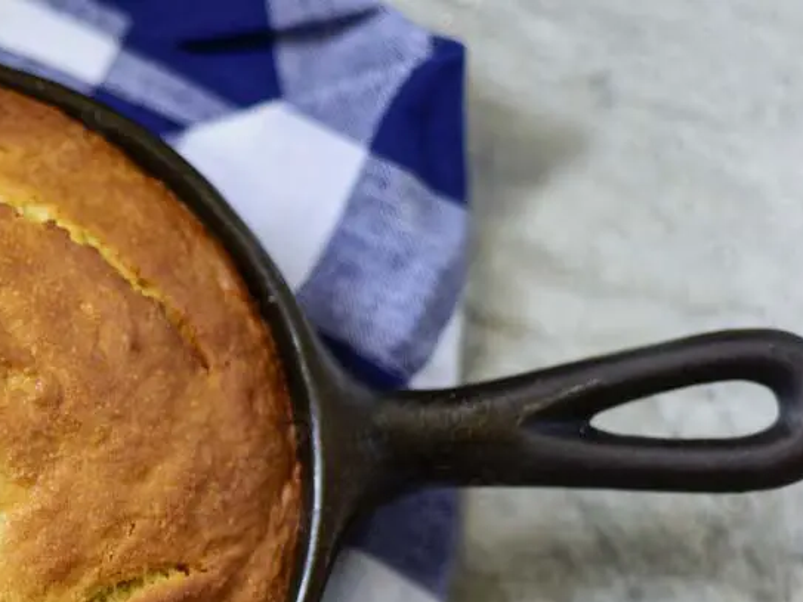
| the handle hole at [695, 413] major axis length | 2.4 inches |
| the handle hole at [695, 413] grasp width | 0.7 inches |
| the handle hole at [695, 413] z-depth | 28.0 inches |
